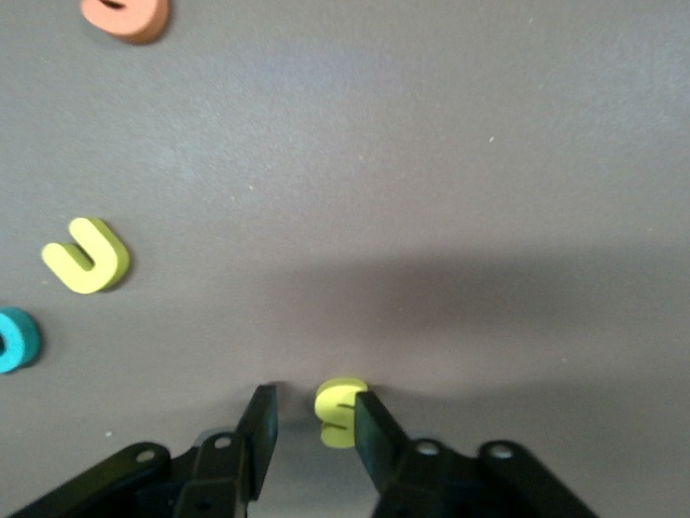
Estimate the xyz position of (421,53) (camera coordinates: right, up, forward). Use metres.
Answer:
(0.026, 0.073, 0.145)

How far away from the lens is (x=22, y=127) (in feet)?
0.50

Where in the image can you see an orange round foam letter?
(127, 14)

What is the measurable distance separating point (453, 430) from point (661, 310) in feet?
0.29

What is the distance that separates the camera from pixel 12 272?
0.16 m

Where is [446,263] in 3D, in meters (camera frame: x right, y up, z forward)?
(0.036, -0.001, 0.153)

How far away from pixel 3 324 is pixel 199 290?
0.241ft

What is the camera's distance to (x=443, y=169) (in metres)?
0.15

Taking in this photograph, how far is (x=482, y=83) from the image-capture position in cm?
14.6

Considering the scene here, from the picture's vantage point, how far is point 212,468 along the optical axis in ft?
0.35

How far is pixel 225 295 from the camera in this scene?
0.16 metres

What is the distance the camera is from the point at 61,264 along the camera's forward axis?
15.0cm

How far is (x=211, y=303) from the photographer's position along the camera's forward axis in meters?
0.16

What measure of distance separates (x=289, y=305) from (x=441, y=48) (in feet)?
0.35

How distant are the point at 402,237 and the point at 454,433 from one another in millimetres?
78
